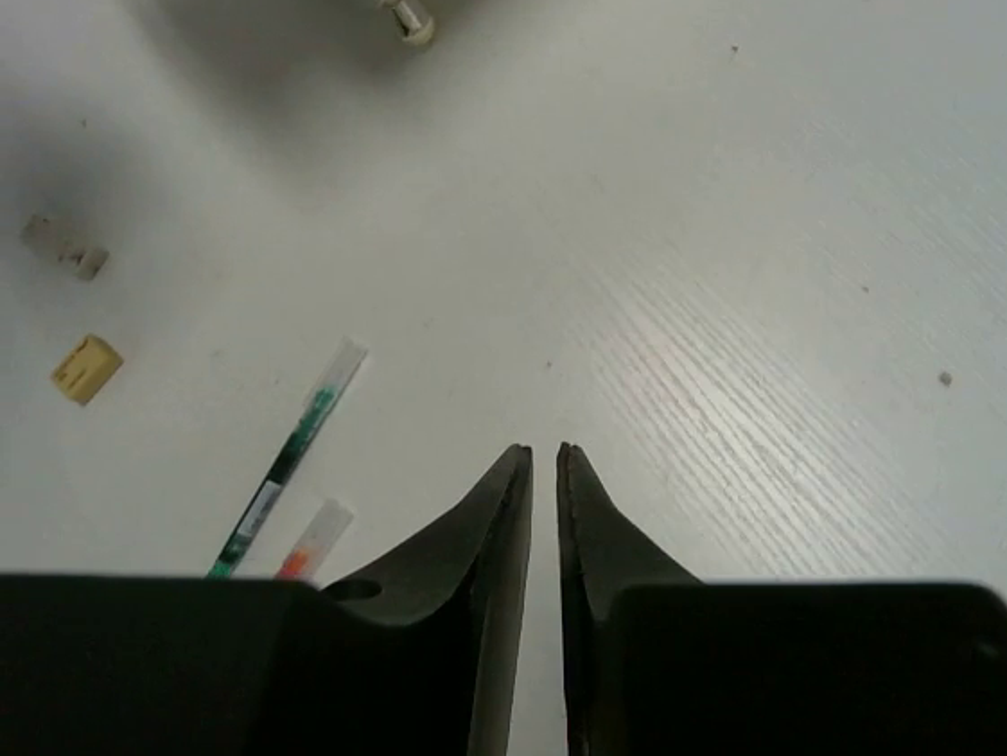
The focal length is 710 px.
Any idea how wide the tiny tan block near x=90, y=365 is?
1.0 inches.
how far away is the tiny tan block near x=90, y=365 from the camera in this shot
15.3 inches.
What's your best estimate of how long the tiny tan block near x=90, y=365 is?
1.4 inches.
